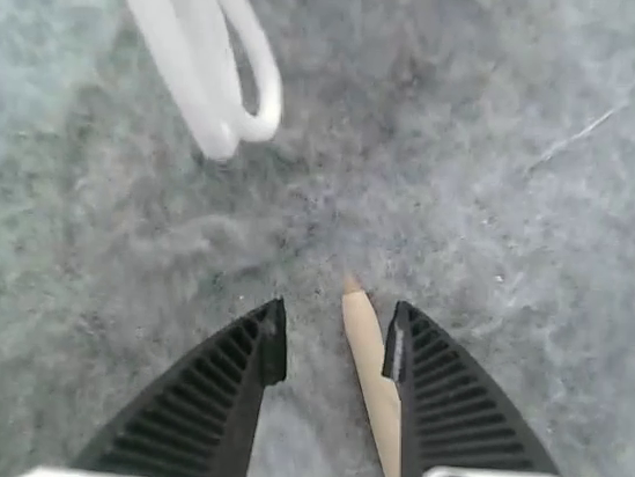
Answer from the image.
- I need the actual distance from the pale beige stick seen at (x=371, y=379) to the spot at (x=595, y=153), not the on-screen one. In cm, please.
= 11.5
- Quick one: depth of the pale beige stick seen at (x=371, y=379), in cm?
= 16.8
- How far is the spot at (x=585, y=437) from the spot at (x=54, y=8), in cm?
= 23.4
- Work out how far the spot at (x=576, y=295) is from the spot at (x=324, y=313). In cm, please.
= 8.9
- Find the distance between the spot at (x=324, y=313) and the camera. In cm, please.
= 17.3
- Depth reading at the spot at (x=341, y=73), in cm?
= 18.5
